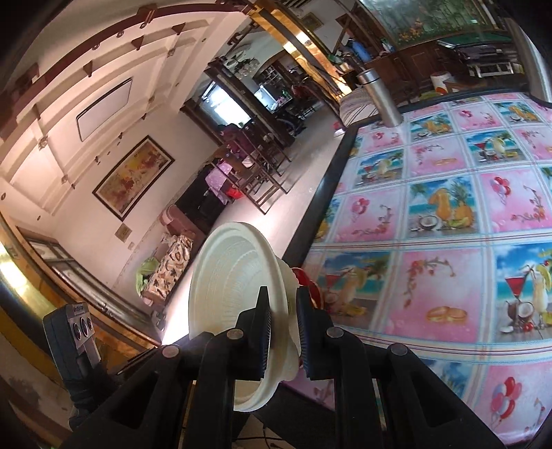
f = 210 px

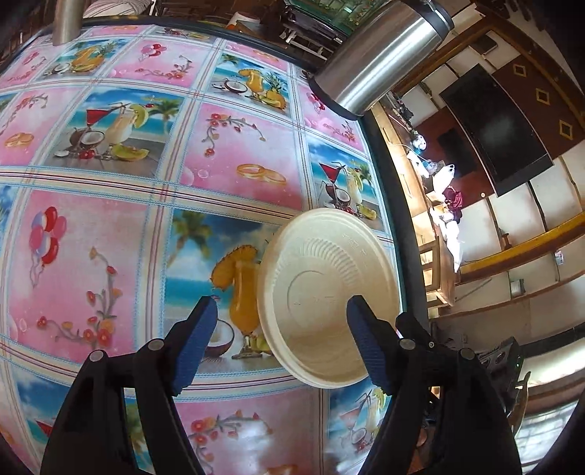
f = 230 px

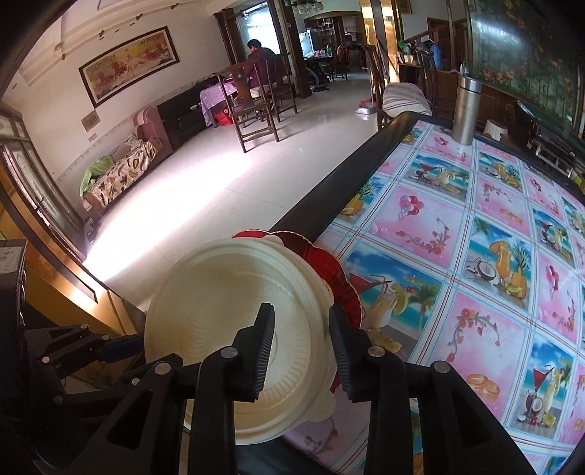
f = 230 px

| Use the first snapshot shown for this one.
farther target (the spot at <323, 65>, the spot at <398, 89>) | The spot at <323, 65> |
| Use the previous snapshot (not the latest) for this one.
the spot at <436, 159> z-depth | 1789 mm |
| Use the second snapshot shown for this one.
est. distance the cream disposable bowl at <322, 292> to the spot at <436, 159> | 2367 mm |
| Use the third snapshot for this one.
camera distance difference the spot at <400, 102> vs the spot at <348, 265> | 807 mm |
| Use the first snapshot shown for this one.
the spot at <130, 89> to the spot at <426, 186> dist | 4111 mm |
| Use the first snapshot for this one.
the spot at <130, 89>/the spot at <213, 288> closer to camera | The spot at <213, 288> |
